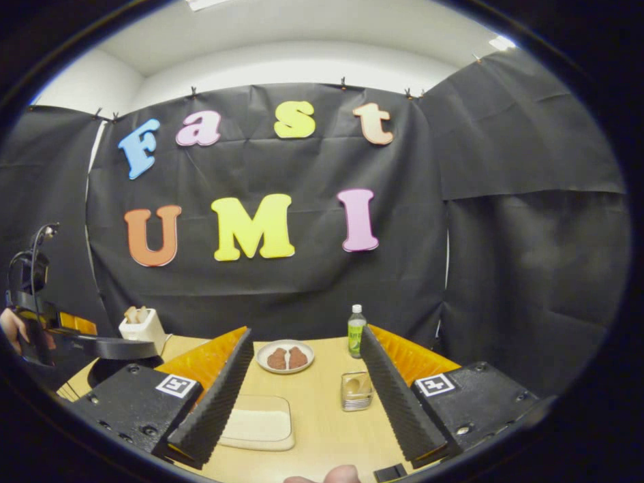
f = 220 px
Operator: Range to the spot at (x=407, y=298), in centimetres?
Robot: approx. 100.9 cm
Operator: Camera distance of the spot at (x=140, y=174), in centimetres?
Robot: approx. 72.9 cm
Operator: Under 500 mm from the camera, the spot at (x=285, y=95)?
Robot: nope
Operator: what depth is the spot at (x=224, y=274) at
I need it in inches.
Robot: approx. 34.8 in
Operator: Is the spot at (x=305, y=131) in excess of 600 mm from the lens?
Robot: yep
